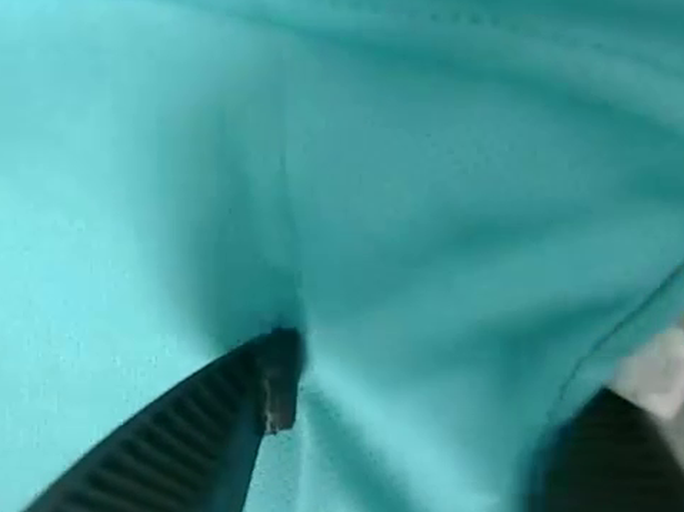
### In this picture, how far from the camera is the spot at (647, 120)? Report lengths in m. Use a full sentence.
The spot at (647, 120) has a depth from the camera of 0.097 m.

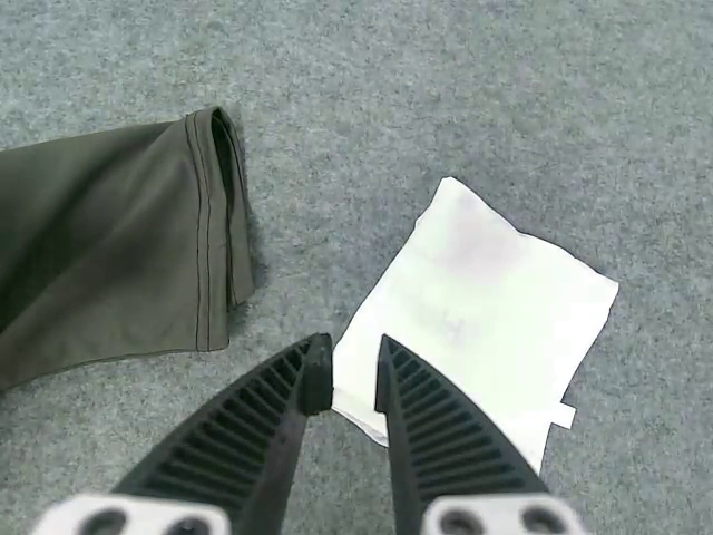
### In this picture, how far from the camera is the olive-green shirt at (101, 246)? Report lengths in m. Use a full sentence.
The olive-green shirt at (101, 246) has a depth from the camera of 0.307 m.

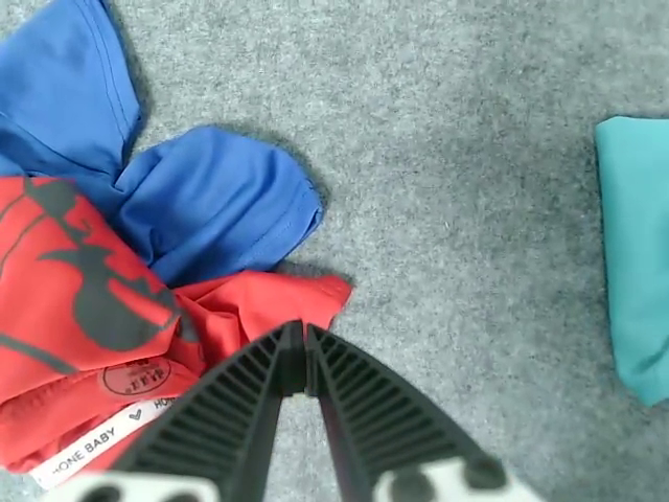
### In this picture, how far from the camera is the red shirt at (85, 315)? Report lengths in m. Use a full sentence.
The red shirt at (85, 315) has a depth from the camera of 0.196 m.

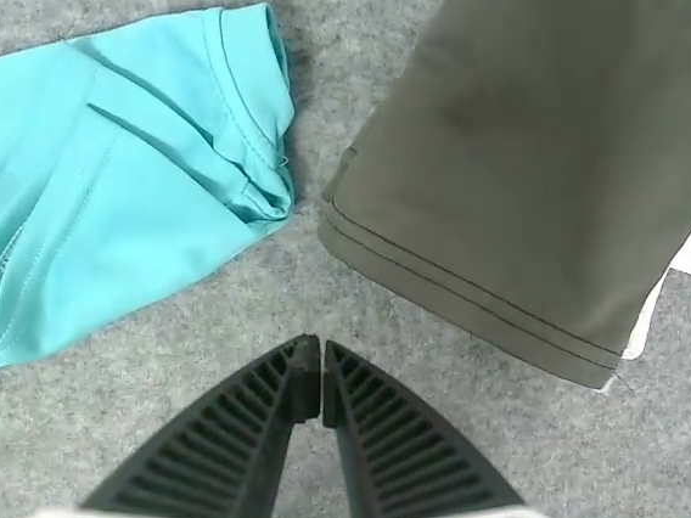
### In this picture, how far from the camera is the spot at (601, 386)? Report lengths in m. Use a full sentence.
The spot at (601, 386) has a depth from the camera of 0.235 m.

